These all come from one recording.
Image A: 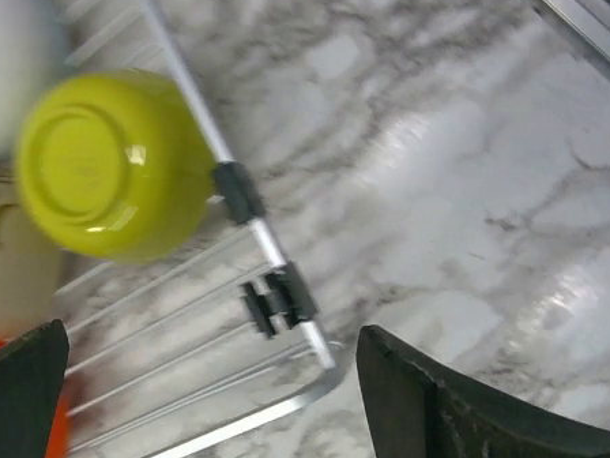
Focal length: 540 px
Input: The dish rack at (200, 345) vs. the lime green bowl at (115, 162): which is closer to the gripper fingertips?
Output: The lime green bowl
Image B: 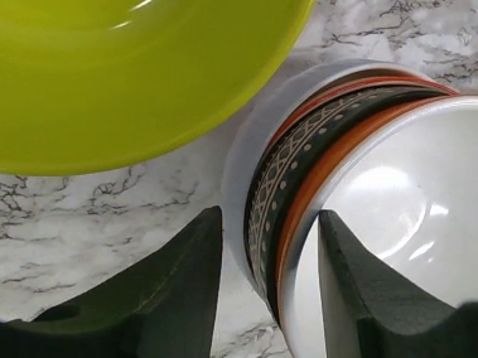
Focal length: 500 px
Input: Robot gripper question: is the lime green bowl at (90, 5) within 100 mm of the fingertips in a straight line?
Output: Yes
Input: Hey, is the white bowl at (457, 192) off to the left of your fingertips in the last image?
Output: No
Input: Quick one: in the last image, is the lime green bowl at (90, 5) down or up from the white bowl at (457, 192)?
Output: Up
